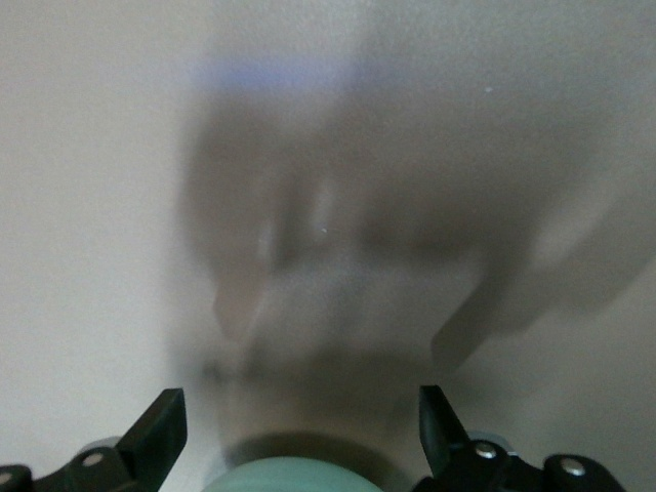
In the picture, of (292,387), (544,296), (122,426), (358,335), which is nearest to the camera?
(544,296)

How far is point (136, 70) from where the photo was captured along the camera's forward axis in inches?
4.84

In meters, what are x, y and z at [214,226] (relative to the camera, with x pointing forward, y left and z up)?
(0.145, 0.042, 0.008)

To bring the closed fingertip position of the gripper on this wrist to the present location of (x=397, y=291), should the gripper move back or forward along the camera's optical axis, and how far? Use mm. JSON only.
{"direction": "back", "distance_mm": 18}

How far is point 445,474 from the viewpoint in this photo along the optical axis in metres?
0.090

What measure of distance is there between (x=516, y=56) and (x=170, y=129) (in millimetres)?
106

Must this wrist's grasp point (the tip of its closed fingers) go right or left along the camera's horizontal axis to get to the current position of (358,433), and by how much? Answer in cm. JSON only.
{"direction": "right", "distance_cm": 2.4}

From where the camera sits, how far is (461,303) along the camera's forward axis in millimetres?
144

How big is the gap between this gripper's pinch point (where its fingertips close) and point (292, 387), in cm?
1.7

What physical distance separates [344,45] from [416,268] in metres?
0.075

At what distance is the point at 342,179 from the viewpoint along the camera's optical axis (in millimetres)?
129

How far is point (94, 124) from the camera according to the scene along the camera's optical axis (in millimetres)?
134

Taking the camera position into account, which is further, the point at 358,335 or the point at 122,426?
the point at 122,426

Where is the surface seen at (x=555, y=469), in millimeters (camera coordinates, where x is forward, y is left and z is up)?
(95, -54, -54)

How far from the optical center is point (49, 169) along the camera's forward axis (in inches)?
5.73

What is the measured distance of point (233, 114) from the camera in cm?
12.5

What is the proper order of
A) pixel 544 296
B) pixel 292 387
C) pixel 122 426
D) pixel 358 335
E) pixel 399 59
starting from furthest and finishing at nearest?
pixel 122 426 > pixel 292 387 > pixel 358 335 > pixel 544 296 > pixel 399 59

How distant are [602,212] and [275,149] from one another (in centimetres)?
10.3

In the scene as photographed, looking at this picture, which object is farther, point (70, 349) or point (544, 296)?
point (70, 349)

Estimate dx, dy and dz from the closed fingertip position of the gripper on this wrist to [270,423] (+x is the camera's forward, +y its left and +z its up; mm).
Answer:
(30, 19, -27)

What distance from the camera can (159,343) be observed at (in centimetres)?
18.0

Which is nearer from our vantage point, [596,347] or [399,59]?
[399,59]

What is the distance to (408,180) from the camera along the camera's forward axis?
0.125m

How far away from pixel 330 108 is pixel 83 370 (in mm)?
181

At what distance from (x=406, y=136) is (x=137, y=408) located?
0.192m

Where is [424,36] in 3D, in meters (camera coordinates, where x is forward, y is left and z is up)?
(0.106, -0.025, 0.057)
